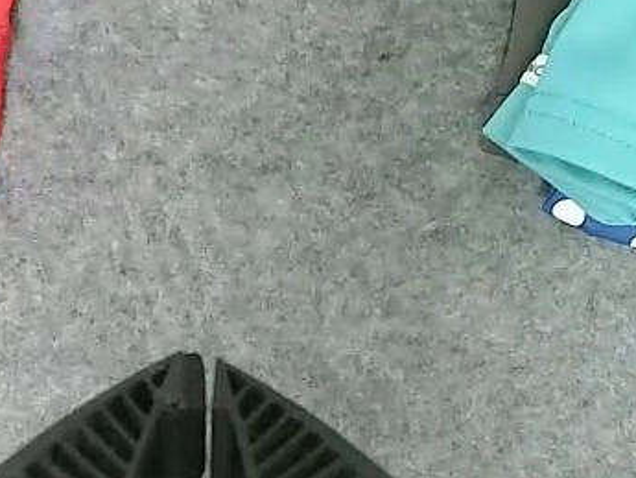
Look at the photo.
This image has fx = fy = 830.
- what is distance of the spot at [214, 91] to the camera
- 0.272 m
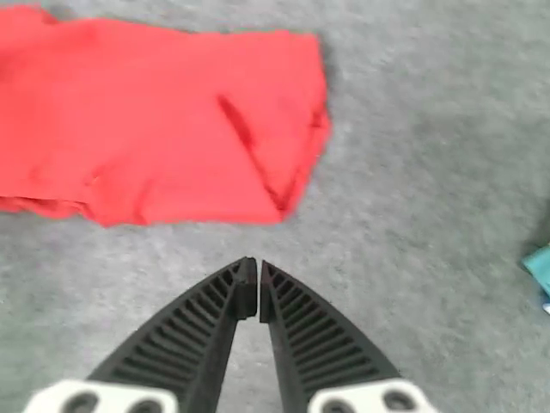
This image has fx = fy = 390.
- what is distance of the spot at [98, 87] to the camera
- 0.277 m
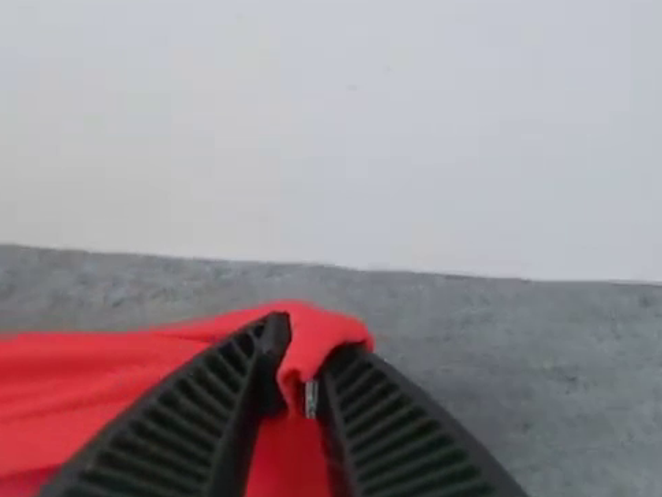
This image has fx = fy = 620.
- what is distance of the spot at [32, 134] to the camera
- 0.300 m
